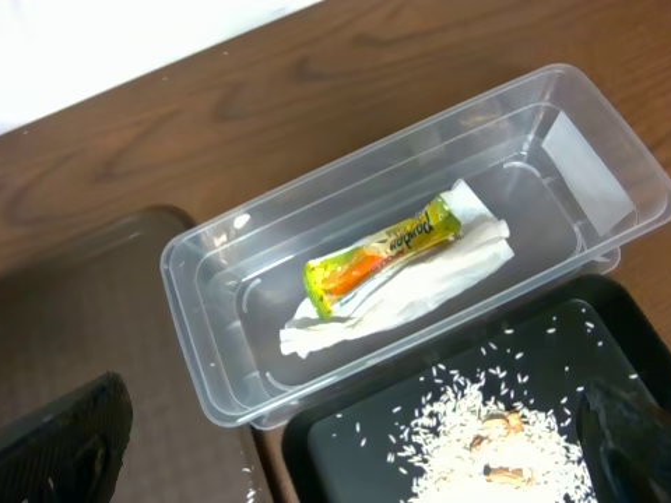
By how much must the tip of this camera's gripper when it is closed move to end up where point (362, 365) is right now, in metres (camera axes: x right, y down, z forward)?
(0.015, 0.039, 0.197)

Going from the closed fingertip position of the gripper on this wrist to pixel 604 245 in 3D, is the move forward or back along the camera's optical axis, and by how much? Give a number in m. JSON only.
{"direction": "forward", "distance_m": 0.192}

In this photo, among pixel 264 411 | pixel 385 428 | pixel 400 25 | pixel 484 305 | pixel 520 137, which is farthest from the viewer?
pixel 400 25

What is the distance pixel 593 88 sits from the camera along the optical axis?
297 mm

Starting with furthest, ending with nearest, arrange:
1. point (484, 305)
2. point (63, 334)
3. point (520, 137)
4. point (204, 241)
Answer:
point (63, 334)
point (520, 137)
point (204, 241)
point (484, 305)

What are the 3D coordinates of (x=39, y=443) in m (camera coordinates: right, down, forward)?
(-0.046, 0.030, 0.071)

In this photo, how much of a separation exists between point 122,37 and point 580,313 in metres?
0.497

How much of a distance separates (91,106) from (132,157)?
0.091 metres

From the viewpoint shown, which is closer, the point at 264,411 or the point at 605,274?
the point at 264,411

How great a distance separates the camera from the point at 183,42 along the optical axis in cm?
49.0

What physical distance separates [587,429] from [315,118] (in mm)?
406

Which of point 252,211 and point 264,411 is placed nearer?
point 264,411

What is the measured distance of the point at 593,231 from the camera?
35.8cm

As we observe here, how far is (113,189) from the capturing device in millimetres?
462

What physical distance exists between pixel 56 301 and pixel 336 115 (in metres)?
0.318

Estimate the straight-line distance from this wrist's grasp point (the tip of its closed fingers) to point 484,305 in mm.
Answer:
225

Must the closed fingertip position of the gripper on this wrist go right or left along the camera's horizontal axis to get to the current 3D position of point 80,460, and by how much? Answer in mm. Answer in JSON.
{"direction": "left", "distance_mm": 48}

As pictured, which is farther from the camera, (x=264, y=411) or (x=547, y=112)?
(x=547, y=112)

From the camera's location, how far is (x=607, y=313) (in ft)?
1.119

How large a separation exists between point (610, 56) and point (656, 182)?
0.723ft

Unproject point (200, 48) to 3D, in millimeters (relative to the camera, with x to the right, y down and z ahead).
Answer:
(-149, -226, 504)

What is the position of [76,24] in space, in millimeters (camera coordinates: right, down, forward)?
(-243, -213, 428)

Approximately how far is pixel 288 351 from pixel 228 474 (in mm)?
106

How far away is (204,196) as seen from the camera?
44.2 centimetres

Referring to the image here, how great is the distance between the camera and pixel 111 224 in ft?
1.464

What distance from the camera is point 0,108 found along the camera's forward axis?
0.480 m

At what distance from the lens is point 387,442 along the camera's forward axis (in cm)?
34.1
